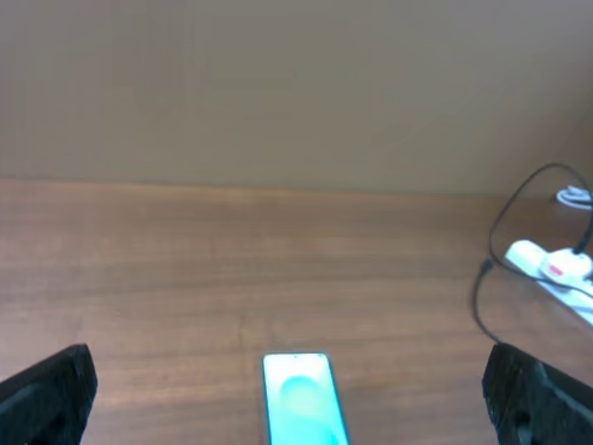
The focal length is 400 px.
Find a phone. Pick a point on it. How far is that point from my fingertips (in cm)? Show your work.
Where the fingertips would meet: pixel (288, 365), depth ~ 9.5 cm
Phone: pixel (304, 407), depth ~ 37.0 cm
Forward = object depth - fingertip depth = 37.0 - 9.5 = 27.5 cm
Right of the fingertips ~ 1.2 cm
Down from the fingertips ~ 13.7 cm
Straight-line distance = sqrt(forward**2 + right**2 + down**2) = sqrt(27.5**2 + 1.2**2 + 13.7**2) = 30.7 cm
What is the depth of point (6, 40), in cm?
49.6
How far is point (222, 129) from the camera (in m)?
0.63
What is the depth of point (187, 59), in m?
0.56
